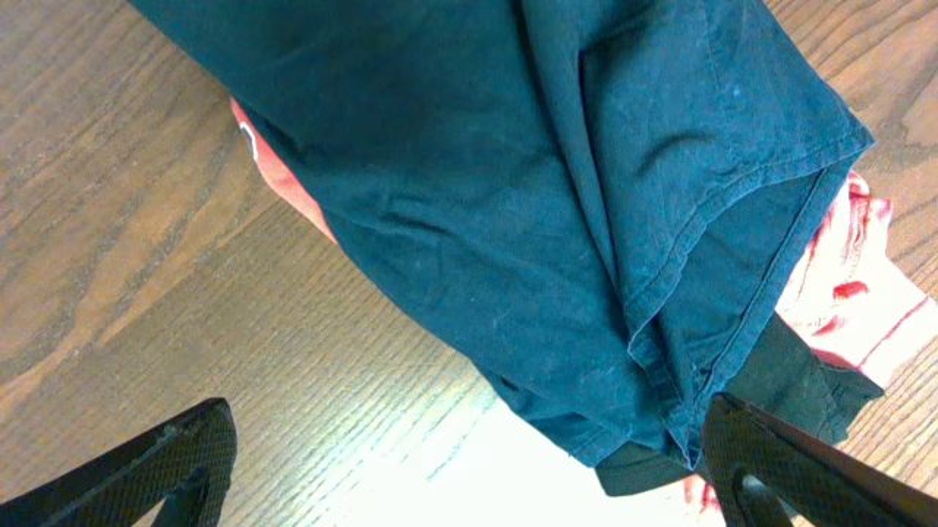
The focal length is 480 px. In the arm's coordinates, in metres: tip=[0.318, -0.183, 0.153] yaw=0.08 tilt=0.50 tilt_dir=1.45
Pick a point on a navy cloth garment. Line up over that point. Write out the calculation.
Navy cloth garment: at (572, 160)
Where the gripper would land: (432, 344)
Error right in the picture ~ 0.060 m
Error up in the picture ~ 0.087 m
Picture right, in the arm's axes = (cos(yaw), sin(yaw)) = (cos(0.08), sin(0.08)) = (0.997, 0.080)
Picture up, in the arm's axes = (-sin(yaw), cos(yaw)) = (-0.080, 0.997)
Move = error right * picture right + error up * picture up = 0.060 * (0.997, 0.080) + 0.087 * (-0.080, 0.997) = (0.053, 0.092) m
New position = tip + move = (0.318, -0.183) + (0.053, 0.092) = (0.371, -0.091) m
Length of the move = sqrt(0.053**2 + 0.092**2) = 0.106 m
Already lined up (within 0.02 m)? 0.106 >= 0.02, so no
